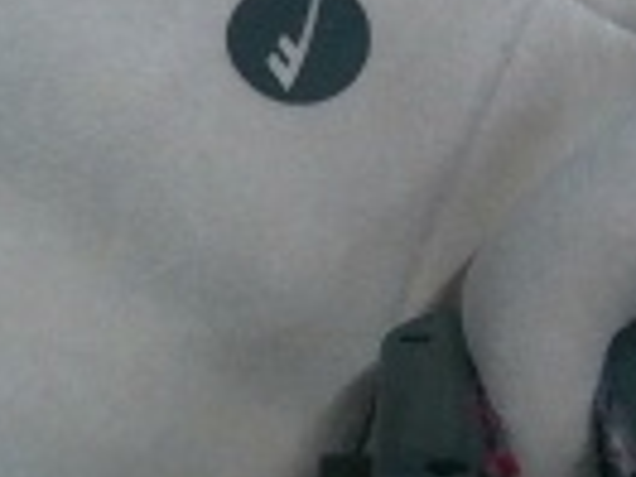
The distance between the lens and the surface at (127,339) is 10.7 cm.
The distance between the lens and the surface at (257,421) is 10.2 cm.
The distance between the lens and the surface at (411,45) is 12.2 cm.
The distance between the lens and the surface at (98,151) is 11.6 cm.
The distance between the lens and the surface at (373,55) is 12.3 cm.
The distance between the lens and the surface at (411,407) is 8.5 cm.
